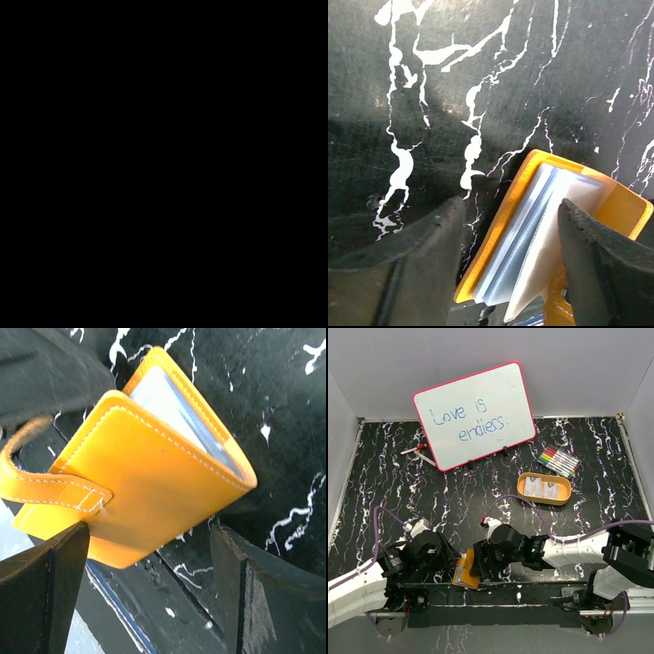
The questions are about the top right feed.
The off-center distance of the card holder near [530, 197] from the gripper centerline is 1.1 centimetres right.
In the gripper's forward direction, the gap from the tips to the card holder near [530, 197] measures 0.9 centimetres.
